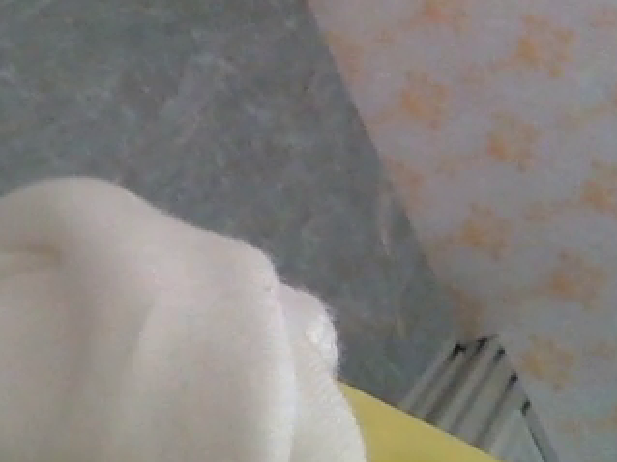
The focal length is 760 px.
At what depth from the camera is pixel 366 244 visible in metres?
0.65

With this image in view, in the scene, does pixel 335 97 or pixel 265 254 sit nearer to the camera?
pixel 265 254

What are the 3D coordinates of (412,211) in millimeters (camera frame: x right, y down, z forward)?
(105, -21, 783)

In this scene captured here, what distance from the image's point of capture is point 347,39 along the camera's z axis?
0.75 meters

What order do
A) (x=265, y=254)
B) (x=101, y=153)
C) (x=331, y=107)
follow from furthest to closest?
(x=331, y=107) → (x=265, y=254) → (x=101, y=153)

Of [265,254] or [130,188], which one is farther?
[265,254]

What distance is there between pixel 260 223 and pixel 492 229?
289 mm

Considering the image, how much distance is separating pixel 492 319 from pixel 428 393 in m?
0.15

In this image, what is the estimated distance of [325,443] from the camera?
0.07 m

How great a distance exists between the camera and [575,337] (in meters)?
0.75

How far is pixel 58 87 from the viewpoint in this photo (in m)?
0.44

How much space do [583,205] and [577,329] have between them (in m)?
0.12

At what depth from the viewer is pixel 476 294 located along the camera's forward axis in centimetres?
78.2

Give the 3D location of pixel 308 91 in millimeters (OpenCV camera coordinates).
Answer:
(0, -120, 646)

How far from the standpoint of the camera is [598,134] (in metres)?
0.67

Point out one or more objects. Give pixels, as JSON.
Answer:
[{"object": "shirt", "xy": [97, 352]}]

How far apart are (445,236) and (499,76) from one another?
17.2 centimetres

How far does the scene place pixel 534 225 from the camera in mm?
726
